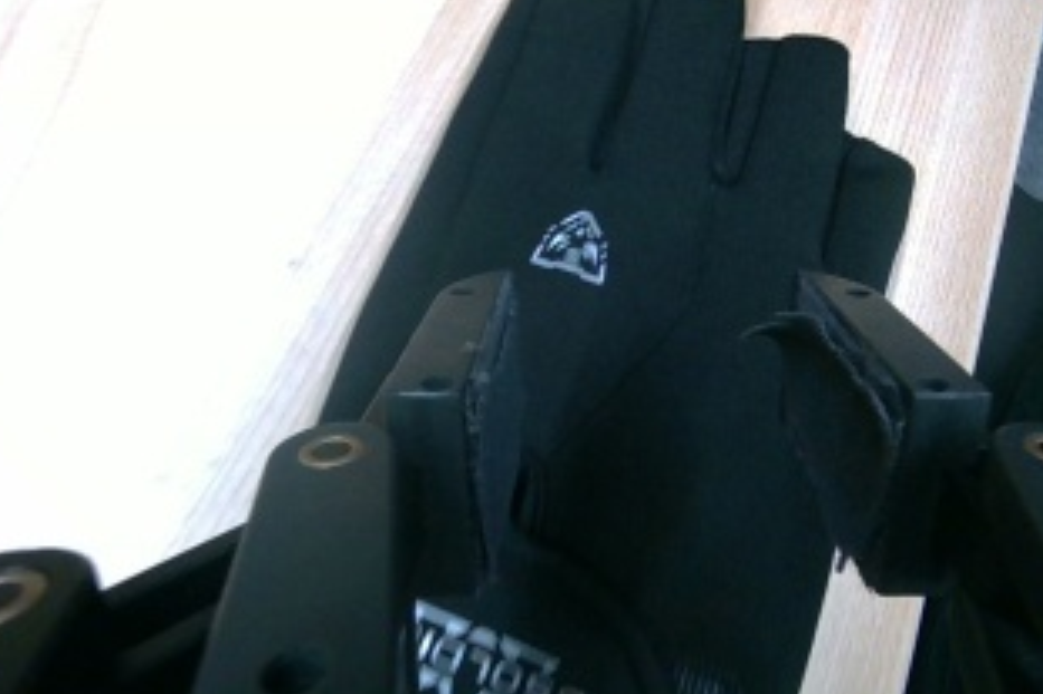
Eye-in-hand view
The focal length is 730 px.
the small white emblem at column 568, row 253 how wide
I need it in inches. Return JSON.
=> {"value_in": 0.5}
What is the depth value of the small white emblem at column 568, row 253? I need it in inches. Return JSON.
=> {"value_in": 5.9}
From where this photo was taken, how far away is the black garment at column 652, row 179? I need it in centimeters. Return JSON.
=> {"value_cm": 16.0}
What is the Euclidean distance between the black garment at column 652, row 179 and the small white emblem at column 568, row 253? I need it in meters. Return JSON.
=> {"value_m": 0.027}
